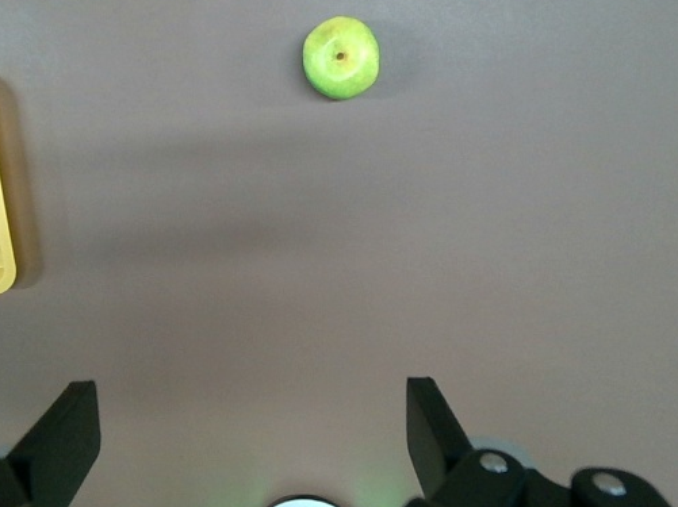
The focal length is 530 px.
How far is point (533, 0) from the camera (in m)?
0.53
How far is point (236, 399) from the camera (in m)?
0.68
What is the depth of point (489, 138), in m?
0.57
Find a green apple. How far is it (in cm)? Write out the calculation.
Pixel: (340, 50)
Opposite edges: (323, 23), (359, 94)
Size in the image = sqrt((359 - 323)^2 + (94 - 23)^2) = 80 px
Physical size: about 7.5 cm
Distance = focal length * physical size / size in the image = 530 * 7.5 / 80 = 49.7 cm
